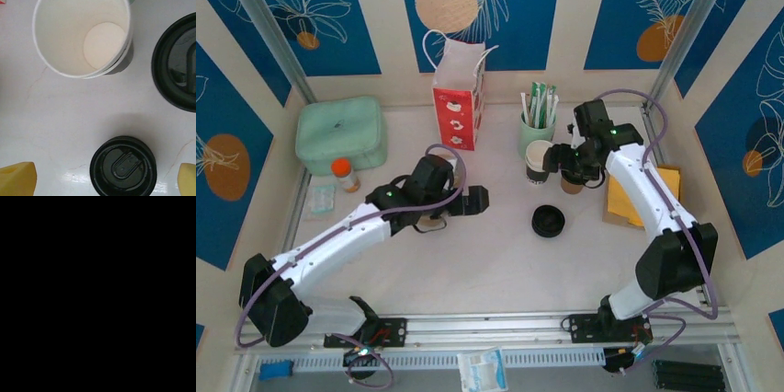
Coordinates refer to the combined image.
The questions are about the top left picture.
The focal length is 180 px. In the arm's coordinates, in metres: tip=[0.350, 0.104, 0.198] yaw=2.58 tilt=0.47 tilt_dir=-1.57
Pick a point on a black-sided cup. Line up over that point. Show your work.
Black-sided cup: at (83, 37)
Spot straight below the gripper: (138, 121)
Offset right in the image ≈ -0.066 m
Offset up in the image ≈ 0.114 m
Image right, in the arm's axes = (cos(yaw), sin(yaw)) = (cos(2.58), sin(2.58)) = (-0.846, 0.533)
Image up, in the arm's axes = (-sin(yaw), cos(yaw)) = (-0.533, -0.846)
Move = offset right × image right + offset up × image up = -0.066 × (-0.846, 0.533) + 0.114 × (-0.533, -0.846) = (-0.005, -0.132) m
New position = tip + move = (0.350, 0.104) + (-0.005, -0.132) = (0.345, -0.028) m
Distance to move = √((-0.005)² + (-0.132)²) = 0.132 m
Already lined up (within 0.02 m)? 0.132 ≥ 0.02, so no
